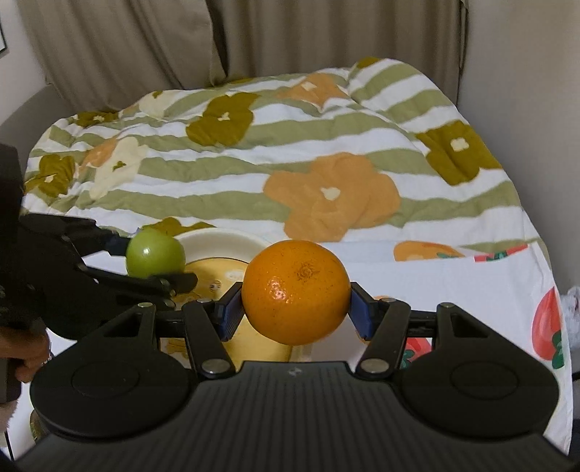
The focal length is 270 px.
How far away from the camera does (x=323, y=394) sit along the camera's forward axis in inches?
1.89

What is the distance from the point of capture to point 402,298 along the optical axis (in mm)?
226

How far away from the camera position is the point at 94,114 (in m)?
1.092

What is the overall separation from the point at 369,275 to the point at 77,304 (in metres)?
0.236

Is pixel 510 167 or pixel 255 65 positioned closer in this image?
pixel 510 167

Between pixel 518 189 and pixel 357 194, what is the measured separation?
646 millimetres

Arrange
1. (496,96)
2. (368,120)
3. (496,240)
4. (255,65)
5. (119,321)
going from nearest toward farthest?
(119,321)
(496,240)
(368,120)
(496,96)
(255,65)

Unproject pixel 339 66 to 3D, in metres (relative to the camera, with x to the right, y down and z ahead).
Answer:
(0.203, -0.686, 1.038)

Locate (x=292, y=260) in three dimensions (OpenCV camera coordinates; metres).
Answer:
(0.000, 0.017, 0.121)

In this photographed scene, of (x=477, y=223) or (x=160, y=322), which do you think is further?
(x=477, y=223)

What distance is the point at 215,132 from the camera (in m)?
0.771

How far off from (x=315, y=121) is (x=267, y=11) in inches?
24.83

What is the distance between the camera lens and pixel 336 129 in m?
0.651

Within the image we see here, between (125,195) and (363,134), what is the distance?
0.676 m

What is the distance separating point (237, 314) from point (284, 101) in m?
0.723

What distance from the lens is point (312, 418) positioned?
0.041 meters

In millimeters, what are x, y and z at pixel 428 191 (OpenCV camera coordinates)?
(286, -66, 520)

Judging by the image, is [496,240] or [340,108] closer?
[496,240]

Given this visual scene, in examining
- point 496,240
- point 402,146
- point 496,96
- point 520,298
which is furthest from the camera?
point 496,96

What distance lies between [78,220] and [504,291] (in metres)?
0.408

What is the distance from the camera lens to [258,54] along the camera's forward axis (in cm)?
99.8

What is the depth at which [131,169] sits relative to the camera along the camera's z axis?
727mm

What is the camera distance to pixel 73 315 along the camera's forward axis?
10.1cm
